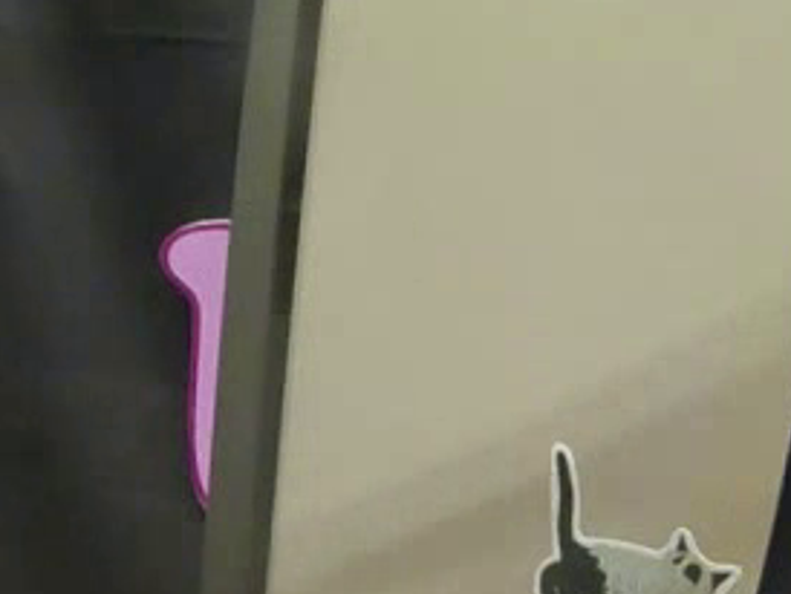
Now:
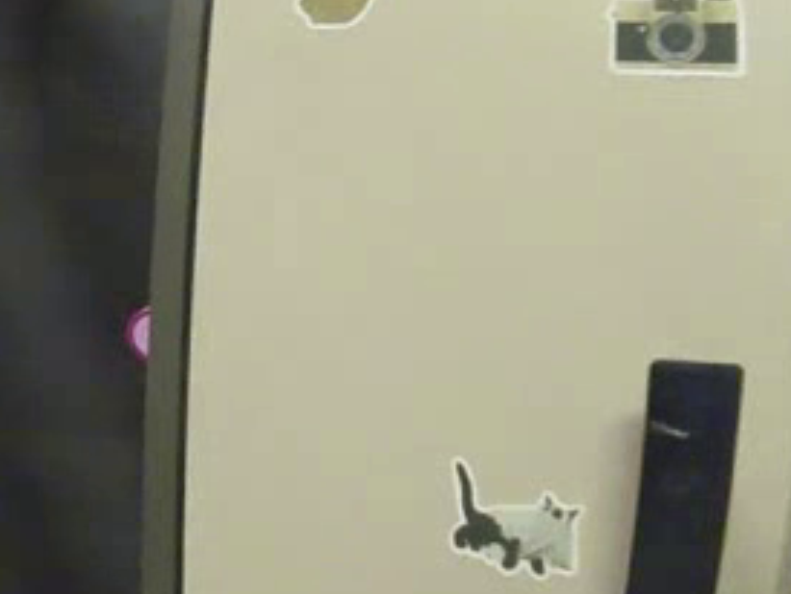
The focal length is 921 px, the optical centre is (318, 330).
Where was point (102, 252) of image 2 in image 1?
[135, 157]
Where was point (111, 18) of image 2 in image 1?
out of view
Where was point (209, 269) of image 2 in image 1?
[319, 142]
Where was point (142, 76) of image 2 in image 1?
out of view
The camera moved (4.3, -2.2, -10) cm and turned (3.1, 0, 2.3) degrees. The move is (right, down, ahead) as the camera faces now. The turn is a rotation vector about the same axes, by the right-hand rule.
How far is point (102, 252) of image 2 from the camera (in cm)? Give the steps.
Match in image 1: (135, 157)
Lens distortion: too large to triangulate
Depth ≈ 75.6 cm
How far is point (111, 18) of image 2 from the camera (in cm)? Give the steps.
Match in image 1: out of view, so can't triangulate
Depth ≈ 71.7 cm
